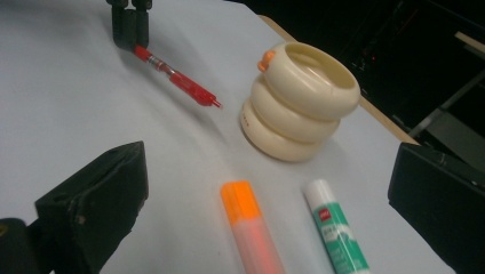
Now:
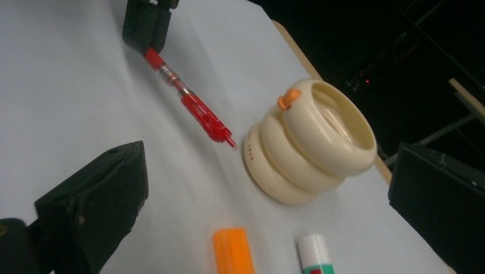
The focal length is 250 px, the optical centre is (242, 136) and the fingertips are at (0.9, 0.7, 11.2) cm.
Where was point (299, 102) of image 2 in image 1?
[275, 60]
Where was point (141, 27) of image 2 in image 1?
[126, 29]
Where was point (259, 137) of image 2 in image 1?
[250, 105]
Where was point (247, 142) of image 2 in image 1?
[242, 113]
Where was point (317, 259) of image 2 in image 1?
[322, 200]
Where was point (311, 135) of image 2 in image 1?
[291, 85]
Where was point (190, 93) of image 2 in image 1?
[175, 72]
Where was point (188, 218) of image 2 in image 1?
[195, 179]
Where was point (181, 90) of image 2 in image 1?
[168, 72]
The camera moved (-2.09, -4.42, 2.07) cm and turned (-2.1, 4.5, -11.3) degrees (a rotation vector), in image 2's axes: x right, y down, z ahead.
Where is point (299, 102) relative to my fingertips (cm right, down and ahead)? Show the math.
Match in image 1: (275, 60)
Lens distortion: small
With the camera's turn undone = (275, 60) rotated by (2.1, -4.5, 11.3) degrees = (271, 57)
Shift in y = 57 - 102 = -45 px
Pixels from centre = 57 - 136 = -79 px
Depth = (focal length * move down - pixels from centre * move ahead) / shift = (250 * (-4.42) - (-79) * 2.07) / (-45) = (-1105 - (-163.53)) / (-45) = -941.47 / (-45) = 20.9 cm
Right of the camera = (x - centre x) * depth / focal length = (299 - 242) * 20.9 / 250 = 4.8 cm
Down from the camera = (y - centre y) * depth / focal length = (102 - 136) * 20.9 / 250 = -2.8 cm
Offset = (right, down, depth) - fingertips = (4.8, -2.8, 20.9) - (0.9, 0.7, 11.2) = (3.9, -3.5, 9.7) cm
Between the fingers? no
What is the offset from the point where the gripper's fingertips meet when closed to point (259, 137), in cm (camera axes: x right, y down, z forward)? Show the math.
Match in image 1: (250, 105)
Lens distortion: small
With the camera's turn undone = (250, 105) rotated by (2.1, -4.5, 11.3) degrees = (237, 96)
Shift in y = 96 - 137 = -41 px
Pixels from centre = 96 - 136 = -40 px
Depth = (focal length * move down - pixels from centre * move ahead) / shift = (250 * (-4.42) - (-40) * 2.07) / (-41) = (-1105 - (-82.8)) / (-41) = -1022.2 / (-41) = 24.9 cm
Right of the camera = (x - centre x) * depth / focal length = (259 - 242) * 24.9 / 250 = 1.7 cm
Down from the camera = (y - centre y) * depth / focal length = (137 - 136) * 24.9 / 250 = 0.1 cm
Offset = (right, down, depth) - fingertips = (1.7, 0.1, 24.9) - (0.9, 0.7, 11.2) = (0.8, -0.6, 13.7) cm
Between the fingers? no
